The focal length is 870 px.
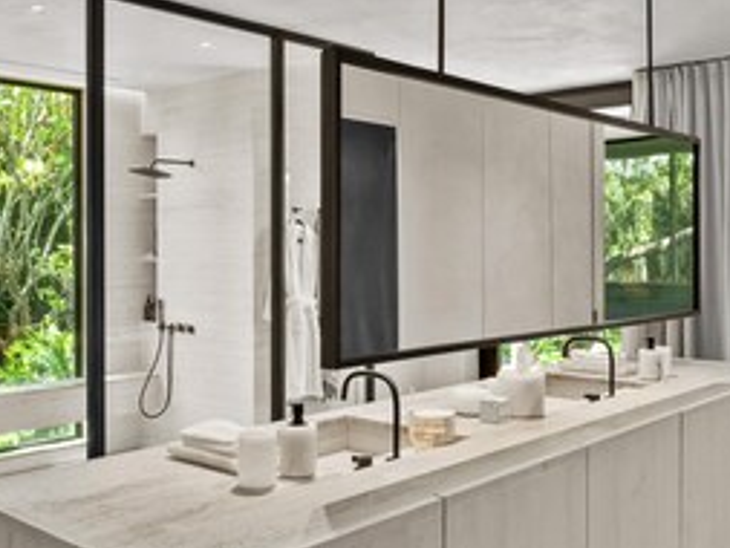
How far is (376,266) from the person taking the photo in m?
2.17

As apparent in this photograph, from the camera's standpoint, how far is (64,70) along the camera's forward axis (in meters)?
3.84

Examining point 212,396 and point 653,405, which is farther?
point 212,396

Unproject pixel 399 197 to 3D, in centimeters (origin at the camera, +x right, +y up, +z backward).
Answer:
(9, 20, -224)

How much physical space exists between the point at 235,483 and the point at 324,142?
811 mm

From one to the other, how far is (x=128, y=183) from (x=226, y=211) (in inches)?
25.4

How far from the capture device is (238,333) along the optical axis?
4381mm

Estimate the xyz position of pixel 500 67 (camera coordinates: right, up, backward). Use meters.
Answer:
(0.84, 1.28, -5.35)

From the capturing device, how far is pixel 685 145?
366cm

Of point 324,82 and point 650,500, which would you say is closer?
point 324,82

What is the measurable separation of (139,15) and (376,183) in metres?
2.17

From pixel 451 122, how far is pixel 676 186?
65.6 inches

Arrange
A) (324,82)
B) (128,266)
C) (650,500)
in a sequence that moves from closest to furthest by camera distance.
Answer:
(324,82) → (650,500) → (128,266)

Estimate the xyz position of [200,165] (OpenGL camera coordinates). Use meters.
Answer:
(-0.80, 0.53, -4.21)

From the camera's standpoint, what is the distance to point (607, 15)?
4191 millimetres

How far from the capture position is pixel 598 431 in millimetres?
2547

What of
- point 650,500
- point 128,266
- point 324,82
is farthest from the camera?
point 128,266

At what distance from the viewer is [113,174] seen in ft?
12.1

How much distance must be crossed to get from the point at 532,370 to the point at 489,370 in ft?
10.7

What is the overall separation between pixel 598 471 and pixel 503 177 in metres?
0.89

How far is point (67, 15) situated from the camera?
3.69m

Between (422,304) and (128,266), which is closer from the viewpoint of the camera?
(422,304)

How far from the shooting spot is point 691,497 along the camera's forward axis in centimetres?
295
